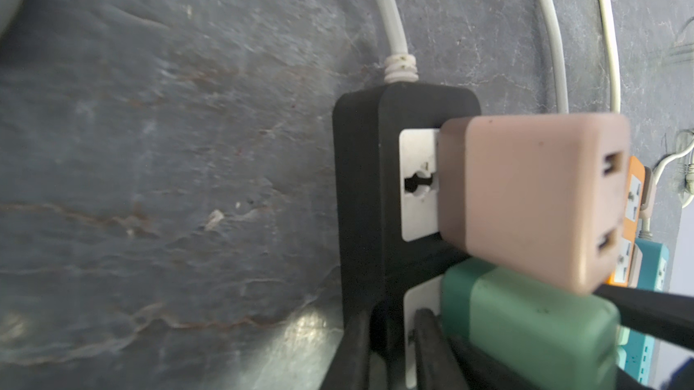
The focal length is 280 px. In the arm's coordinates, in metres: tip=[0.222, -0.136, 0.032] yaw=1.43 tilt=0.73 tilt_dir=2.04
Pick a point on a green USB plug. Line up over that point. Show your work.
Green USB plug: at (529, 333)
Where the gripper would land: (384, 330)
Gap right in the picture ≈ 0.020 m
Gap up in the picture ≈ 0.011 m
Picture right, in the arm's axes = (cos(yaw), sin(yaw)) = (cos(1.43), sin(1.43)) = (0.140, 0.990)
Picture up, in the arm's axes = (-sin(yaw), cos(yaw)) = (-0.990, 0.140)
Move = gap right * picture right + gap up * picture up = 0.020 * (0.140, 0.990) + 0.011 * (-0.990, 0.140) = (-0.008, 0.021) m
New position = tip + move = (0.222, -0.136) + (-0.008, 0.021) = (0.214, -0.115) m
Distance to move = sqrt((-0.008)^2 + 0.021^2) = 0.022 m
Already lined up (within 0.02 m)? 0.022 >= 0.02, so no
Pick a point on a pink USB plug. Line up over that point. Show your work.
Pink USB plug: at (533, 198)
Where the gripper would land: (384, 330)
Gap right in the picture ≈ 0.016 m
Gap up in the picture ≈ 0.046 m
Picture right, in the arm's axes = (cos(yaw), sin(yaw)) = (cos(1.43), sin(1.43)) = (0.140, 0.990)
Picture up, in the arm's axes = (-sin(yaw), cos(yaw)) = (-0.990, 0.140)
Move = gap right * picture right + gap up * picture up = 0.016 * (0.140, 0.990) + 0.046 * (-0.990, 0.140) = (-0.043, 0.022) m
New position = tip + move = (0.222, -0.136) + (-0.043, 0.022) = (0.179, -0.114) m
Distance to move = sqrt((-0.043)^2 + 0.022^2) = 0.048 m
Already lined up (within 0.02 m)? 0.048 >= 0.02, so no
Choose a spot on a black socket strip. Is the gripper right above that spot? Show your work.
Black socket strip: at (362, 192)
Where the gripper would land: (384, 330)
Gap right in the picture ≈ -0.005 m
Gap up in the picture ≈ 0.044 m
Picture right, in the arm's axes = (cos(yaw), sin(yaw)) = (cos(1.43), sin(1.43)) = (0.140, 0.990)
Picture up, in the arm's axes = (-sin(yaw), cos(yaw)) = (-0.990, 0.140)
Move = gap right * picture right + gap up * picture up = -0.005 * (0.140, 0.990) + 0.044 * (-0.990, 0.140) = (-0.044, 0.001) m
New position = tip + move = (0.222, -0.136) + (-0.044, 0.001) = (0.178, -0.135) m
Distance to move = sqrt((-0.044)^2 + 0.001^2) = 0.044 m
Lined up (within 0.02 m)? 0.044 >= 0.02, so no
